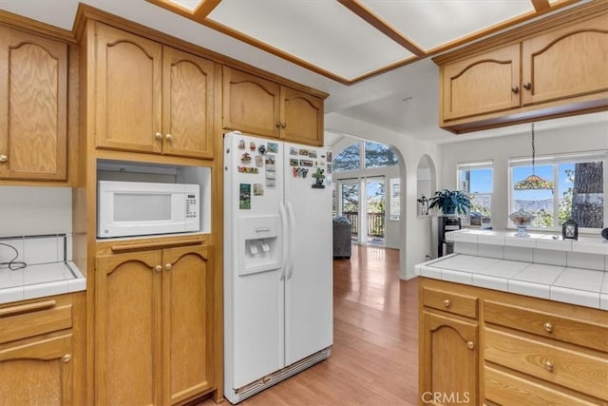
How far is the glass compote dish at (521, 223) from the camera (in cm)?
275.6
